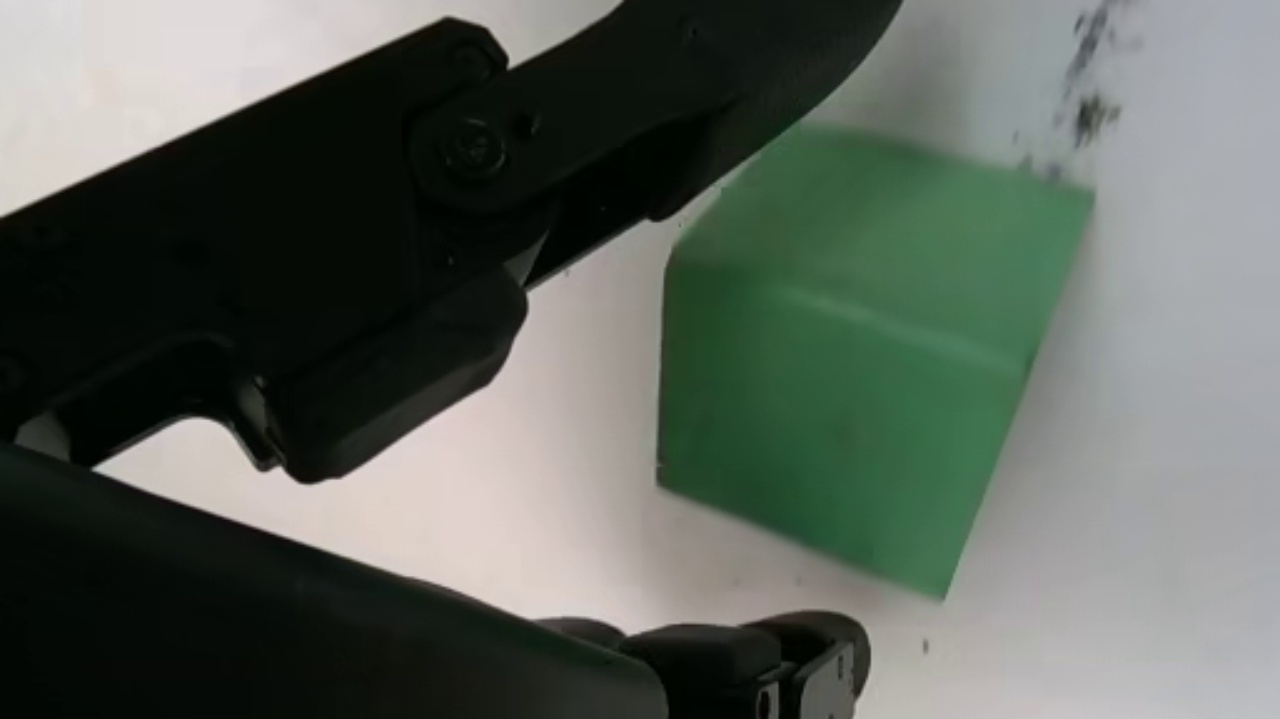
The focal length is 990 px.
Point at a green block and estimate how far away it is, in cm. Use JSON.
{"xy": [864, 290], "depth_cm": 12.8}
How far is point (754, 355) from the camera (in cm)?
13.7
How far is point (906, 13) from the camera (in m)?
0.150
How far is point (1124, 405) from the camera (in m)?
0.168
